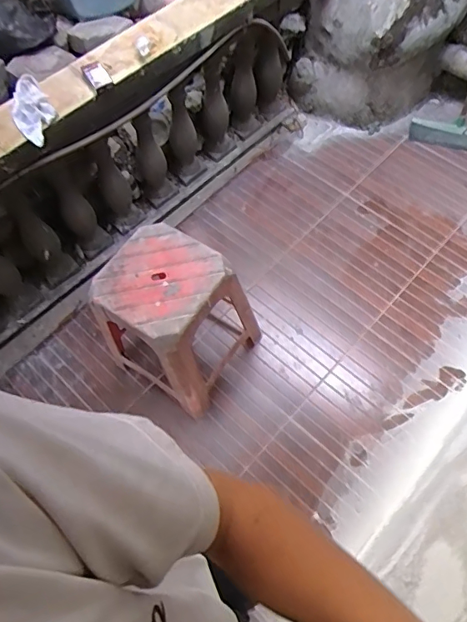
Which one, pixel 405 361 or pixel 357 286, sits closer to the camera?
pixel 405 361

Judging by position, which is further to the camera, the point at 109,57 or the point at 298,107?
the point at 298,107

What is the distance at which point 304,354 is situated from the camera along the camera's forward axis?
1560mm

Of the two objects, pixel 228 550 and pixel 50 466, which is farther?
pixel 228 550

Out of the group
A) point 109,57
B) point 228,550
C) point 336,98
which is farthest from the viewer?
point 336,98

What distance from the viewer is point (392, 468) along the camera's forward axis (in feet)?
4.536

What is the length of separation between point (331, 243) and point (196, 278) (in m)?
0.717

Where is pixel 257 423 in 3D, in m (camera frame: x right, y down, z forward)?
(0.076, 0.355, 1.515)

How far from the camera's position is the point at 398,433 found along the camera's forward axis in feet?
4.576

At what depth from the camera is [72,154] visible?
1.331m

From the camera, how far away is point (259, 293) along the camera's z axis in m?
1.678

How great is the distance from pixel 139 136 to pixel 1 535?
1.532m

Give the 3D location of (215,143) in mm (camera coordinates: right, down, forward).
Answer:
(-68, -648, 1870)

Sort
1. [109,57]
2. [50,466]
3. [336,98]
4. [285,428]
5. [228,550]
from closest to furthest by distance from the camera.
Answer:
[50,466], [228,550], [109,57], [285,428], [336,98]

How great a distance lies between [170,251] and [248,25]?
79.0 cm

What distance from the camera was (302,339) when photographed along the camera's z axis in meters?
1.583

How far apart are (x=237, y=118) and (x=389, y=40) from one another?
613 millimetres

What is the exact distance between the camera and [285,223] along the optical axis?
1762 millimetres

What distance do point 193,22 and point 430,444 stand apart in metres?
1.378

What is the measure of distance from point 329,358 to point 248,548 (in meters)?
1.251

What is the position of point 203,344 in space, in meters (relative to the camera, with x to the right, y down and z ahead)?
(-0.097, 0.112, 1.592)

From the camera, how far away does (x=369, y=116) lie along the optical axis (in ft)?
6.254

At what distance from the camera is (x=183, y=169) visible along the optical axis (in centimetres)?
180.1
